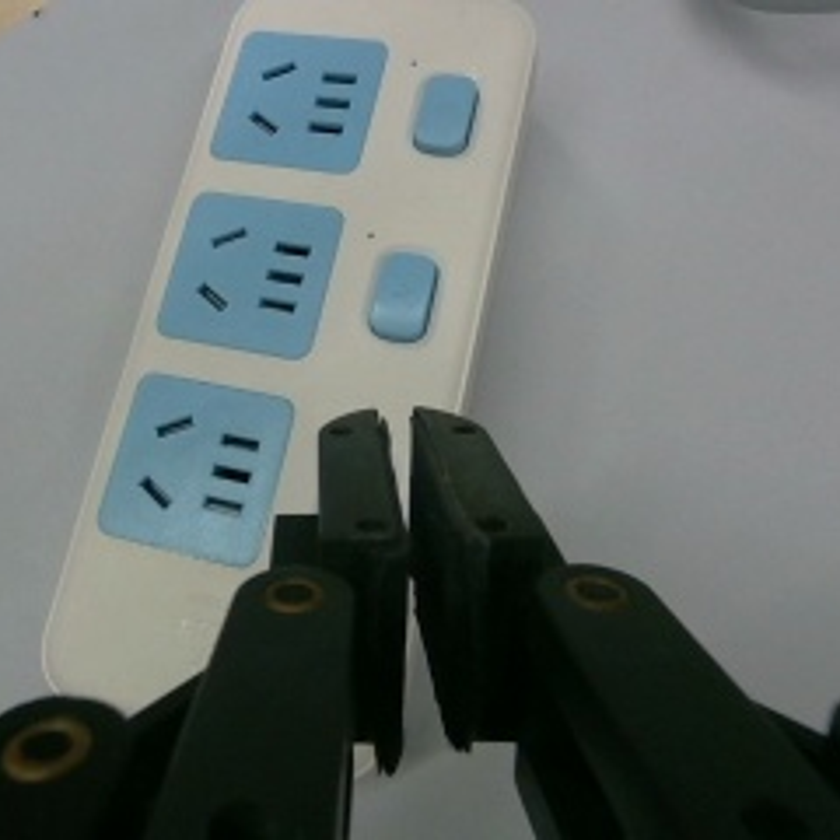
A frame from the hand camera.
1. What is the length of the blue switch at pixel 404,271 at its widest or tallest, whichever is longer?
A: 5.4 cm
B: 1.9 cm
C: 3.2 cm
B
2. What's the camera's distance to the blue switch at pixel 404,271?
A: 4.7 cm
B: 15.2 cm
C: 8.4 cm
B
3. From this photo, how wide is the blue switch at pixel 404,271? Use cm.
1.1 cm
4. Please give distance of the blue switch at pixel 404,271 from the white power strip at pixel 313,309. Use cm.
2.0 cm
